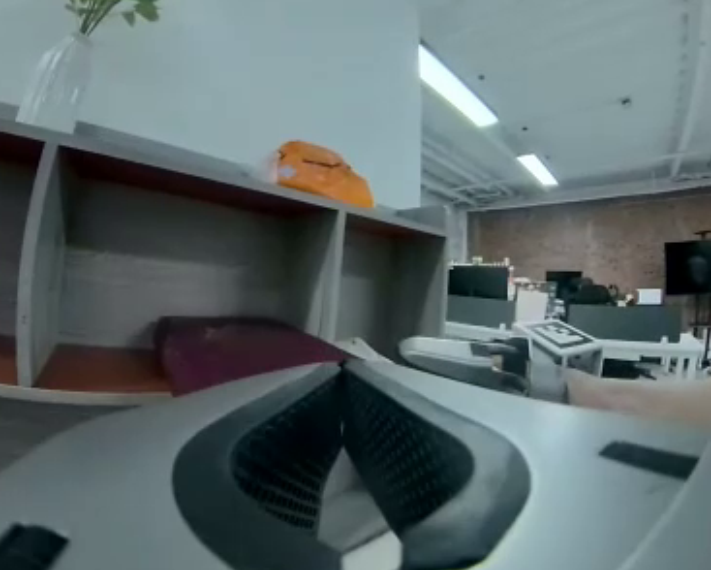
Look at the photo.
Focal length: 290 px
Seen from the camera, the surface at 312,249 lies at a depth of 15.7 inches.
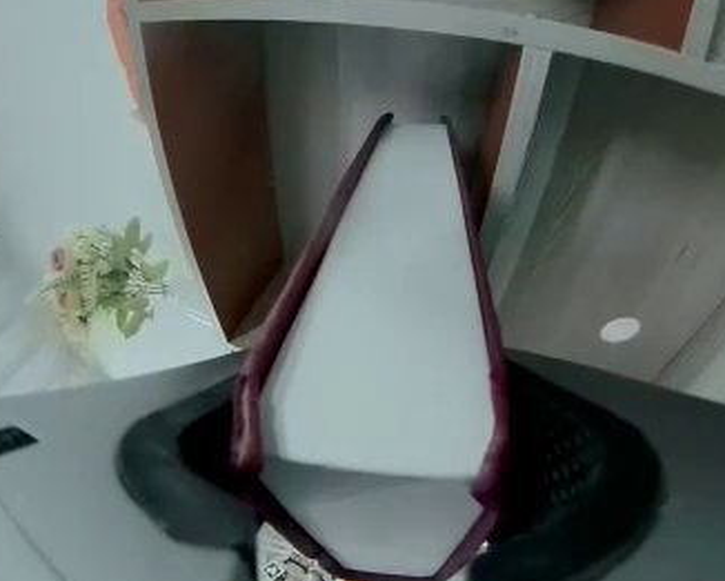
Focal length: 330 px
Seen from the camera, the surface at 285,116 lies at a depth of 11.4 inches.
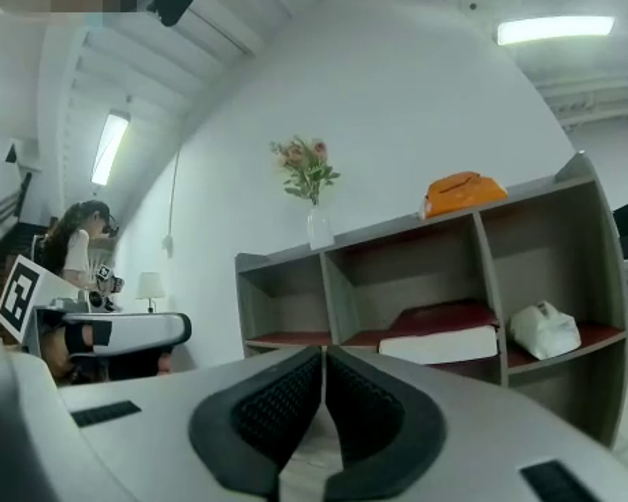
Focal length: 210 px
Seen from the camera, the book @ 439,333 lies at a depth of 9.0 inches.
